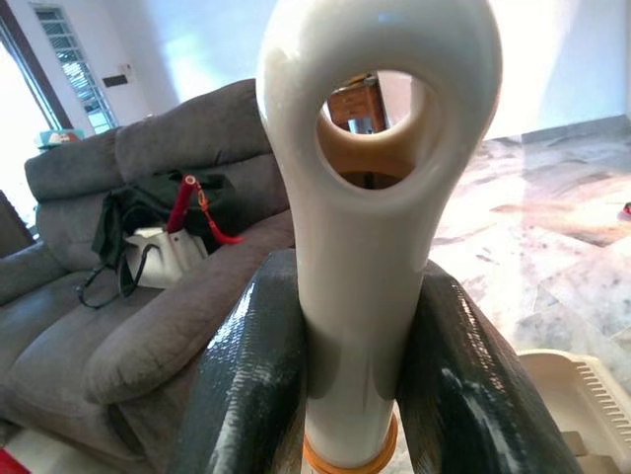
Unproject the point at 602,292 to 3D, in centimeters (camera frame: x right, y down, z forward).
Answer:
(86.9, 18.2, 121.7)

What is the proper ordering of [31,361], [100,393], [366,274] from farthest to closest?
[31,361] → [100,393] → [366,274]

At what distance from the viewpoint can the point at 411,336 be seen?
0.07 meters

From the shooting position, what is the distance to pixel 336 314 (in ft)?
0.21

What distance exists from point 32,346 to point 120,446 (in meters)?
0.43

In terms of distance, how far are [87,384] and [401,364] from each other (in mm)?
917

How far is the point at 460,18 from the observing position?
0.07 metres

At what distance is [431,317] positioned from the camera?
69mm

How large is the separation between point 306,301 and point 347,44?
0.05 meters

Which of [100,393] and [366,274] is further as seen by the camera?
[100,393]

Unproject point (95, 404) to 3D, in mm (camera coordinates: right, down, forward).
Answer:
(-469, 361, 846)

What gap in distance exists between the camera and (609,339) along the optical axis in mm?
1055

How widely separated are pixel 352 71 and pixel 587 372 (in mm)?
500

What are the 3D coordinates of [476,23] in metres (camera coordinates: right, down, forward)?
(0.029, -0.038, 0.072)

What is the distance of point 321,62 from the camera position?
0.08 metres

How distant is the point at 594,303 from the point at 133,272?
136.6 cm

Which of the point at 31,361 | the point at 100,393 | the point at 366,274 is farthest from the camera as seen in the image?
the point at 31,361

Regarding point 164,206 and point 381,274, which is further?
point 164,206

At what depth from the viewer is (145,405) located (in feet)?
2.62

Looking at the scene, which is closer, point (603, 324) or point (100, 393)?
point (100, 393)

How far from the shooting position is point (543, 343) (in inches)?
43.78

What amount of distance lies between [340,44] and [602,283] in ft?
4.89

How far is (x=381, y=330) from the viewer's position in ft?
0.22
